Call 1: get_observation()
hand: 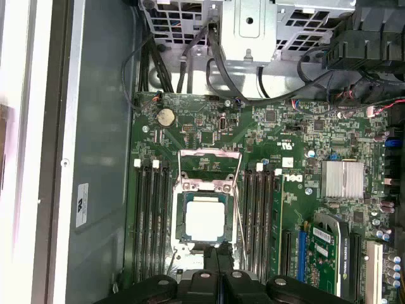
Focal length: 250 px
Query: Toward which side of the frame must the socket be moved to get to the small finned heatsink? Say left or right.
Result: Right
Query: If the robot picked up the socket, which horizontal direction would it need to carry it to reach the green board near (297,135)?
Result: Right
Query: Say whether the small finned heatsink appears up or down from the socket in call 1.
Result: Up
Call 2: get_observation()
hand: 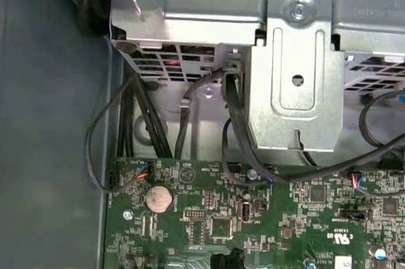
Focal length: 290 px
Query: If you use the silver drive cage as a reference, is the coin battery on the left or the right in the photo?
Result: Left
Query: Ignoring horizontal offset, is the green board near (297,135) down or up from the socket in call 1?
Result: Up
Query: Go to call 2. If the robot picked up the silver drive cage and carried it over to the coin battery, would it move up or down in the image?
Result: Down
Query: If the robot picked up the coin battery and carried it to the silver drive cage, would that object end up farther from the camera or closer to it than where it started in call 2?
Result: Closer
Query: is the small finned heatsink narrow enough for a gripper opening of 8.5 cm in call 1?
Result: Yes
